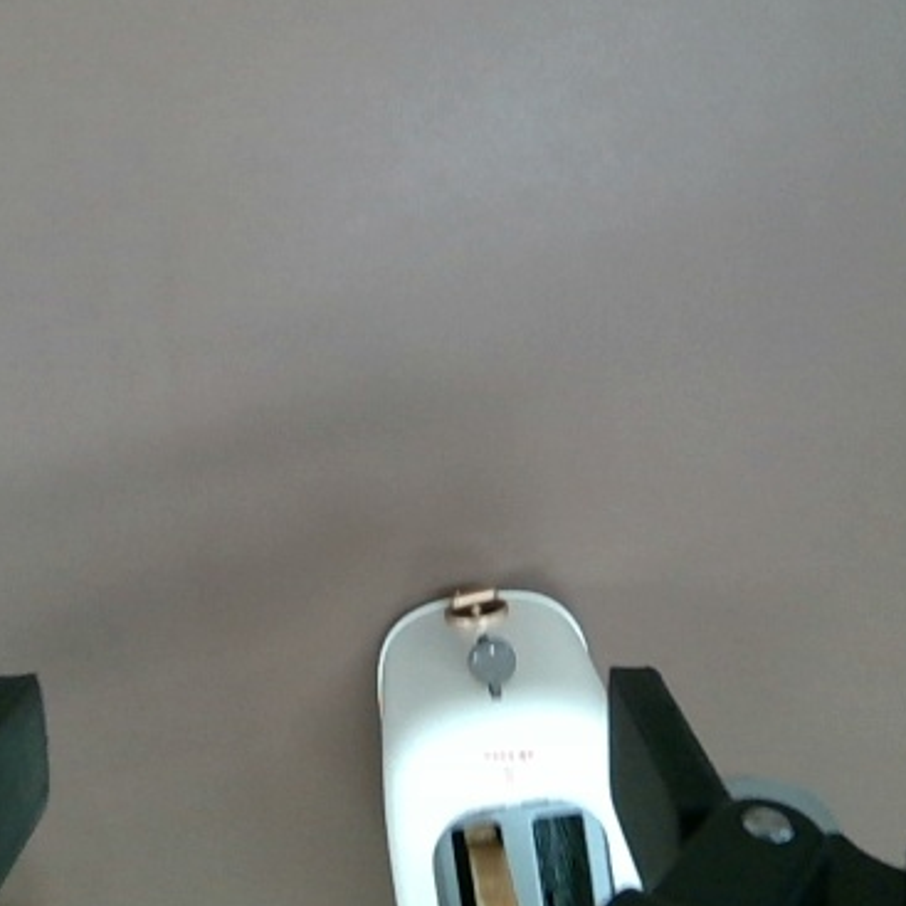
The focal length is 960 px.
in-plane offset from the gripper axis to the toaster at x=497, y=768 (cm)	6.7 right, 19.4 down
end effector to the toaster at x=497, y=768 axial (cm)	29.8
